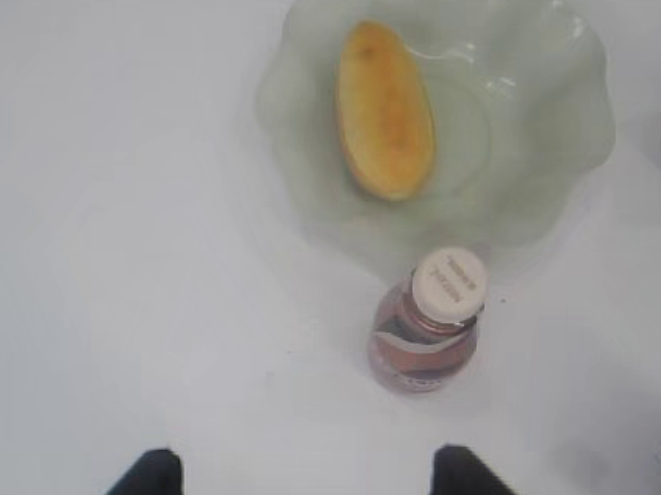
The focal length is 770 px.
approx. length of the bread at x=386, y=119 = 0.115m.
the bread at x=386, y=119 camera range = 0.464m.
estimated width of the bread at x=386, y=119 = 0.055m.
